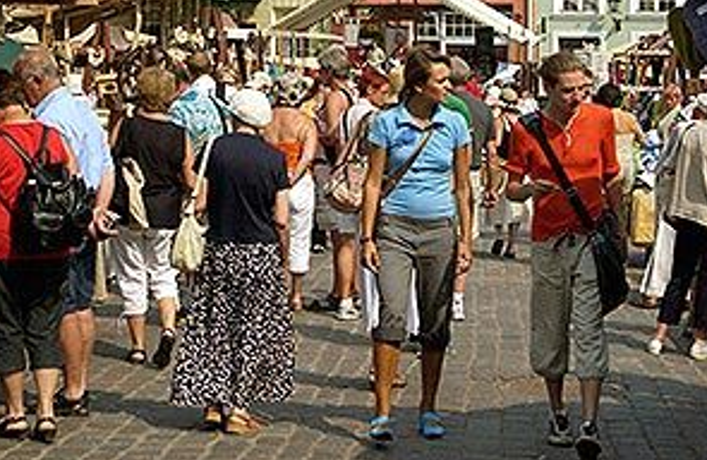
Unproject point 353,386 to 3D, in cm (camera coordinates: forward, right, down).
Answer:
(1046, 0, 91)

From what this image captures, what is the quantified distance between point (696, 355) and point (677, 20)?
431 centimetres

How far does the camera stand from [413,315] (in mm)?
11323

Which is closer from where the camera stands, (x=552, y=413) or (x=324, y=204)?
(x=552, y=413)

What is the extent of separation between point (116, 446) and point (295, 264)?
4746mm

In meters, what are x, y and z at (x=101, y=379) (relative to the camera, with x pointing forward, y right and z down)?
(10.51, -1.47, 0.87)

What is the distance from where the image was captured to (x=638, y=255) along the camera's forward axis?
17519mm

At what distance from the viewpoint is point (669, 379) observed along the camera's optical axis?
10.8m

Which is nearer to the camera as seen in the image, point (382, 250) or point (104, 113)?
point (382, 250)

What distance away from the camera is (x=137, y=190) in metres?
10.8

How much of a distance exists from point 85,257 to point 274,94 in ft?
26.3

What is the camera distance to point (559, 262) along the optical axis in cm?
848

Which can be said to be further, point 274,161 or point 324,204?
point 324,204

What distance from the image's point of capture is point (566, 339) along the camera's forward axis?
854cm

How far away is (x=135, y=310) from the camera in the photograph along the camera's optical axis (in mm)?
11102

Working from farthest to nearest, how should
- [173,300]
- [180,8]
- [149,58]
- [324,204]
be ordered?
[180,8] > [149,58] > [324,204] > [173,300]

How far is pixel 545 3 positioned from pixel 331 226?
112 feet

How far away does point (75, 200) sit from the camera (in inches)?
331

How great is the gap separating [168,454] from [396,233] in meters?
1.51

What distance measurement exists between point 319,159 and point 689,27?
24.7ft

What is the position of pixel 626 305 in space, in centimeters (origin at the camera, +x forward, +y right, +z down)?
(1426, 219, 60)

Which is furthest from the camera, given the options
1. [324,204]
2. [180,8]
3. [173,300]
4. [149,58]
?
[180,8]

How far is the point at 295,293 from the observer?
44.9 feet
